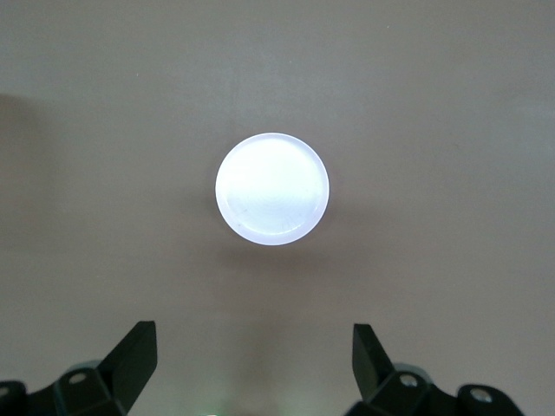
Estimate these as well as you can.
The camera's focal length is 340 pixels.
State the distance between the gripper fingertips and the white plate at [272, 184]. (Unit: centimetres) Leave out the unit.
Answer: 40.9
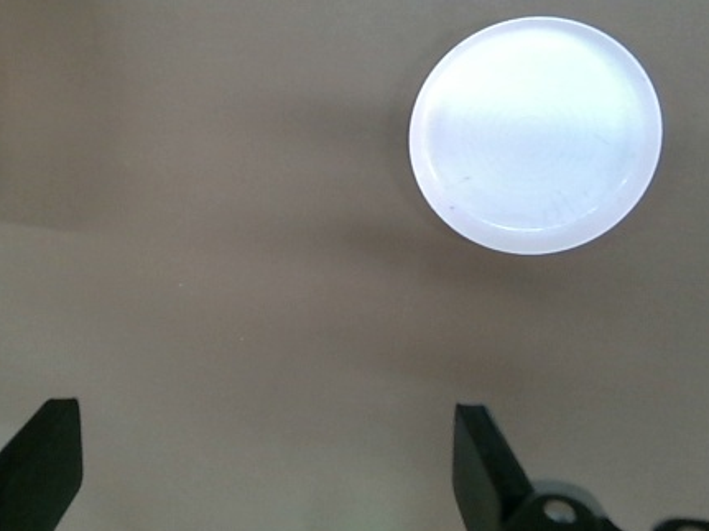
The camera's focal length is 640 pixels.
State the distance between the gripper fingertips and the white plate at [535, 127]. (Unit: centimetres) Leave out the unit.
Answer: 39.3
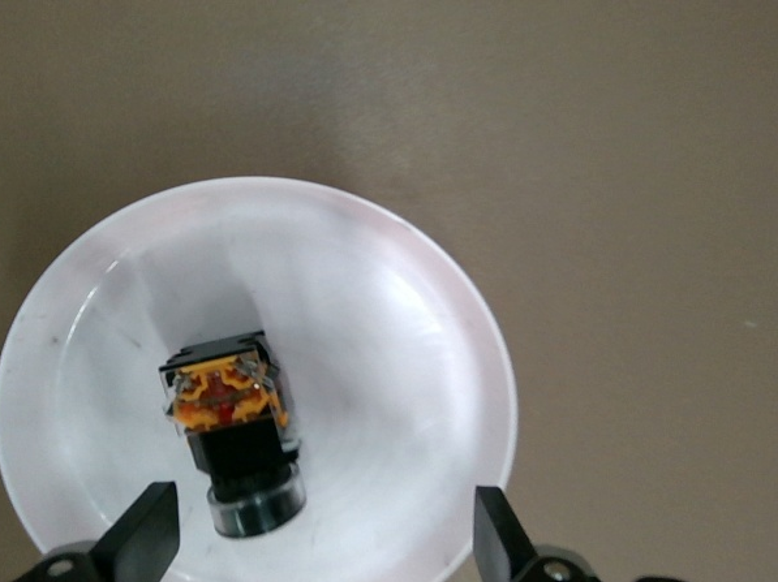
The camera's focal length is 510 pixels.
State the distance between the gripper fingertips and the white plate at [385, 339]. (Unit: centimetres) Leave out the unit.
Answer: 6.0
